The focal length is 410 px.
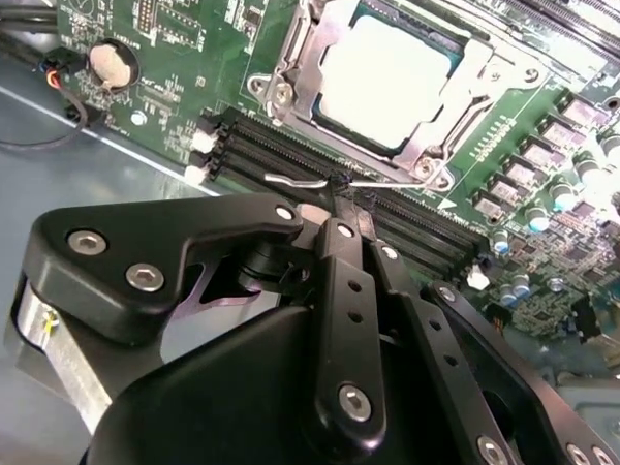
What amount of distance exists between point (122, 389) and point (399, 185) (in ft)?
0.51

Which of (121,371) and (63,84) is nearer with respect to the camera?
(121,371)

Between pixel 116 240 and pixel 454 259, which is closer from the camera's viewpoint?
pixel 116 240

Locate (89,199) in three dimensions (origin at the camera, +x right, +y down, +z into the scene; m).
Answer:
(-0.102, -0.015, 0.188)

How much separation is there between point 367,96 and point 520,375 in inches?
4.50

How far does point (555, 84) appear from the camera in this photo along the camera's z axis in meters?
0.15

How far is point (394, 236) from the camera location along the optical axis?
0.21 m

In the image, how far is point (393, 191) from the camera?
19.8cm

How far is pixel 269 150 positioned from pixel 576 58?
0.13m

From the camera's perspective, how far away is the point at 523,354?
0.23 meters

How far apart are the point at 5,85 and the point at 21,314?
0.20 meters

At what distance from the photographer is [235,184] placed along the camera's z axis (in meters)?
0.22

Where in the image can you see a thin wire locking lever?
(299,183)

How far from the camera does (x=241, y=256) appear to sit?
0.352 ft

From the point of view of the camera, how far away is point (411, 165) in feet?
0.59

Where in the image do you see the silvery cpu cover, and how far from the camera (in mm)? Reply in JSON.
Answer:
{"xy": [290, 57], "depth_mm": 162}

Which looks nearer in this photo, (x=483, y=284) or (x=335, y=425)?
(x=335, y=425)

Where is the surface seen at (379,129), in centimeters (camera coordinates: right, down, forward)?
(2.9, -4.3, 17.1)

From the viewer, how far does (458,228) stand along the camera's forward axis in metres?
0.20
